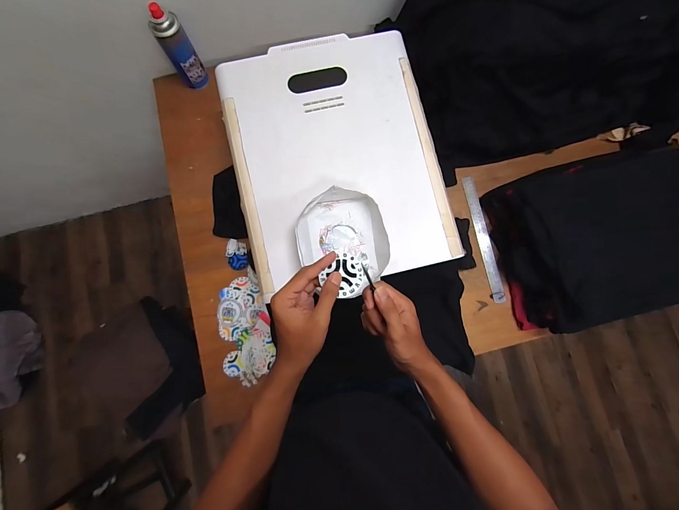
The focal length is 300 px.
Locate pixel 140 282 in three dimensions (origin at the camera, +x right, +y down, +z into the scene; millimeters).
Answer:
(-1018, 140, 1512)

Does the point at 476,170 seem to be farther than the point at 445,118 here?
Yes

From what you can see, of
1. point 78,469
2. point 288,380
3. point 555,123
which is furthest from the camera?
point 78,469

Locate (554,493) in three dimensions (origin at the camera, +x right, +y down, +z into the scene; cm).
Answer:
(104.5, 115.9, 143.9)

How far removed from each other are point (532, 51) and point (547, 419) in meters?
1.615

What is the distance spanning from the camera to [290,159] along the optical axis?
59.3 centimetres

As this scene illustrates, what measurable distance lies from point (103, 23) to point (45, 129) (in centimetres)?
58.8

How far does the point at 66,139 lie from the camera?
60.65 inches

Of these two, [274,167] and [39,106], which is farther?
[39,106]

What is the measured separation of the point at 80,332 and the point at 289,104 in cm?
164.3

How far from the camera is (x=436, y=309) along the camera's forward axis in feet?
2.353

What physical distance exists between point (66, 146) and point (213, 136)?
54.17 inches

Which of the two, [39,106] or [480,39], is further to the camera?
[39,106]

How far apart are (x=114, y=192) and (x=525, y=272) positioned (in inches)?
83.48

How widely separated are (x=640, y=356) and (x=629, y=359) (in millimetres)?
66

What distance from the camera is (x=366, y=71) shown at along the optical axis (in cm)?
61.8

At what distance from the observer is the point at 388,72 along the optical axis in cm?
61.8

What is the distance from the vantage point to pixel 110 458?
1402mm

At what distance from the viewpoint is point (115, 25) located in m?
1.462

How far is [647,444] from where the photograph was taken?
4.790ft

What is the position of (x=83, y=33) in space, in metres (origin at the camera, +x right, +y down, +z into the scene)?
(-1.218, -1.055, 1.409)

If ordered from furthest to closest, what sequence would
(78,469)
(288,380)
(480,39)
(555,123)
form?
1. (78,469)
2. (555,123)
3. (480,39)
4. (288,380)

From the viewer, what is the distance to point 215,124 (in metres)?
0.786
